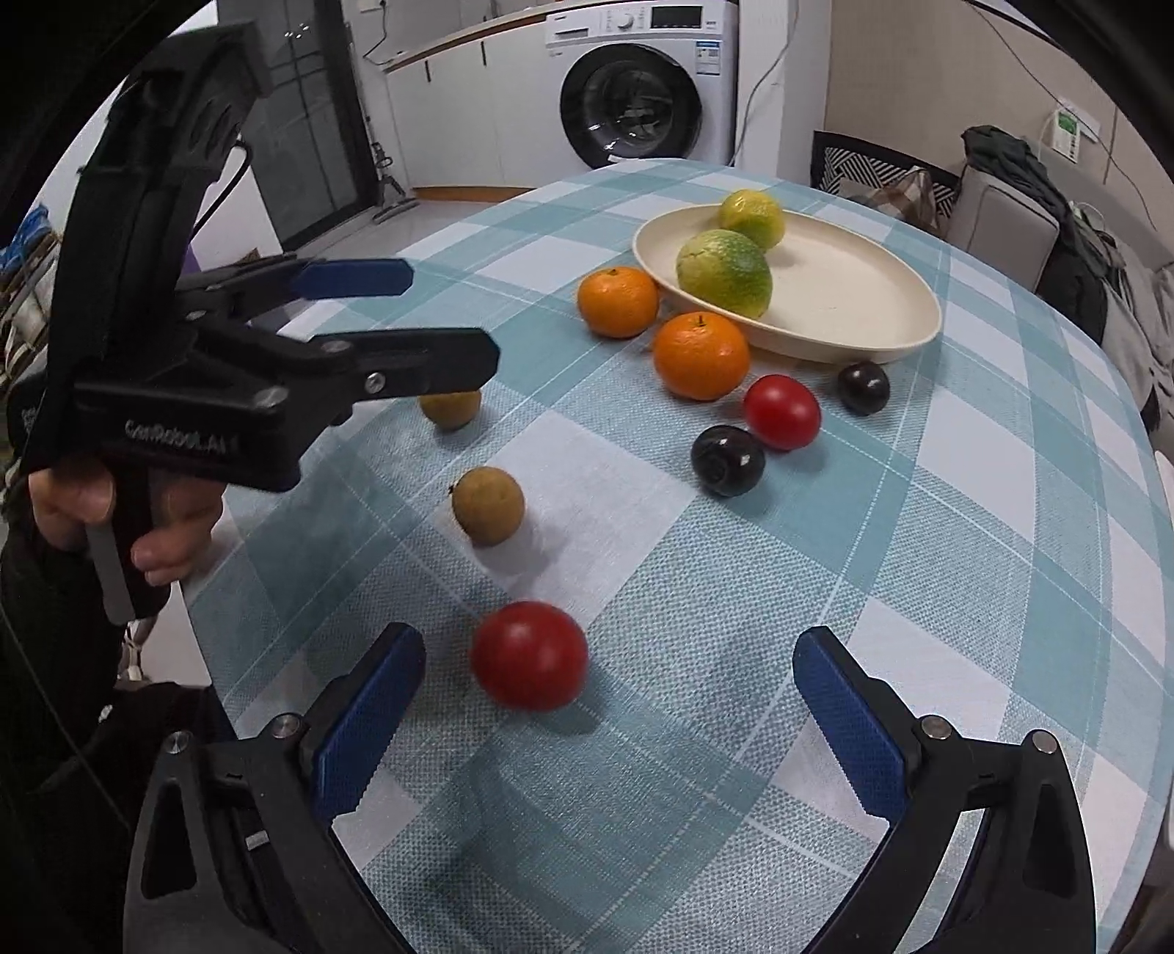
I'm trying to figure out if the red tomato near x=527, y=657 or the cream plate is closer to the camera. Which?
Looks like the red tomato.

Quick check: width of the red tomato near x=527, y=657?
The red tomato near x=527, y=657: about 3.1 centimeters.

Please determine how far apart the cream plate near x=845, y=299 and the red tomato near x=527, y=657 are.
Close to 27.8 centimeters.

